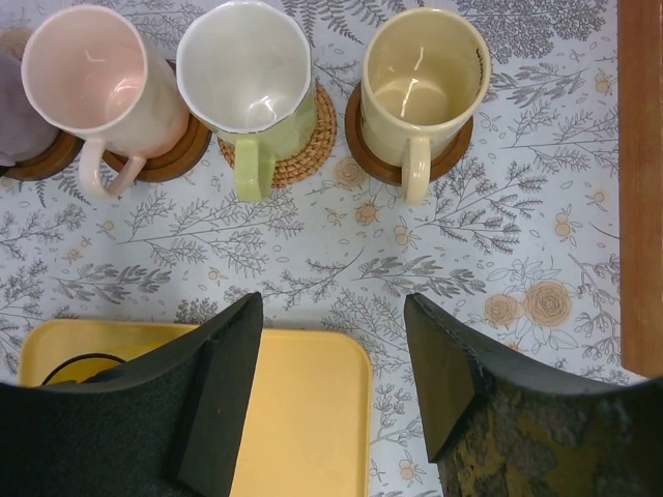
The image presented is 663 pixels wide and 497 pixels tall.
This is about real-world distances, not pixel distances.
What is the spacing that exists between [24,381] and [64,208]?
0.513ft

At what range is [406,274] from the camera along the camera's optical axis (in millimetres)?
353

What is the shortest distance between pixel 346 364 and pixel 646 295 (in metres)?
0.245

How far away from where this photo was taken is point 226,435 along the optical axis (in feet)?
0.340

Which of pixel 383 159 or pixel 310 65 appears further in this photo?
pixel 383 159

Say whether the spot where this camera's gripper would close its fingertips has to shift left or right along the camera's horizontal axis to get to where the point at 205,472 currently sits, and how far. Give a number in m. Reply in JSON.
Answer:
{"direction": "left", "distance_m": 0.028}

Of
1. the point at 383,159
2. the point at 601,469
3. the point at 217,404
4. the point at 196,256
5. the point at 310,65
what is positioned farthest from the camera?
the point at 196,256

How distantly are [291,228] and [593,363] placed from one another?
11.21 inches

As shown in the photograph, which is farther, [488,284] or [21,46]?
[21,46]

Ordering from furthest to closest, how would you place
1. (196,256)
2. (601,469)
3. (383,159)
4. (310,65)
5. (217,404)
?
(196,256), (383,159), (310,65), (217,404), (601,469)

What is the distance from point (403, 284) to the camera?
353mm

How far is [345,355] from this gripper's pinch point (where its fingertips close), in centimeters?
21.1

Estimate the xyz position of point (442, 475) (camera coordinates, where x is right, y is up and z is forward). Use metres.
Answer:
(0.027, -0.057, 0.102)

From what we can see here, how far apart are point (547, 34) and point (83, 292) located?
0.475 meters

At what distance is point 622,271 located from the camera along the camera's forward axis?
0.343m

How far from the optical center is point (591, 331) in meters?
0.345

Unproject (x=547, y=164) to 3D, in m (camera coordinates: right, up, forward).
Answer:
(0.185, 0.078, 0.351)

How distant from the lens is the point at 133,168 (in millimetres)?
329

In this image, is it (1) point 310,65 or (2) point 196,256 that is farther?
(2) point 196,256

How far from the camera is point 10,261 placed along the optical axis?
0.368 meters

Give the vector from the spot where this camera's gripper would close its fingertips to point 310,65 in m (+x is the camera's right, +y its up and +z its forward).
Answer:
(-0.014, 0.130, 0.091)

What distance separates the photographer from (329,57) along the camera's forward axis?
362mm

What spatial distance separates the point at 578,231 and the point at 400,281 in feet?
0.525

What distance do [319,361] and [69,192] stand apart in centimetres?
27.5

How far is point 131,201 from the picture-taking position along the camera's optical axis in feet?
1.198

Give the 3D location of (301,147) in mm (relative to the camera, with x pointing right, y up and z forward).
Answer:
(-27, 84, 324)

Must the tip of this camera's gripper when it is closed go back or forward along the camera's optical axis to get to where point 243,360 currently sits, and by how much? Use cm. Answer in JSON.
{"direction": "back", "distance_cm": 2.7}
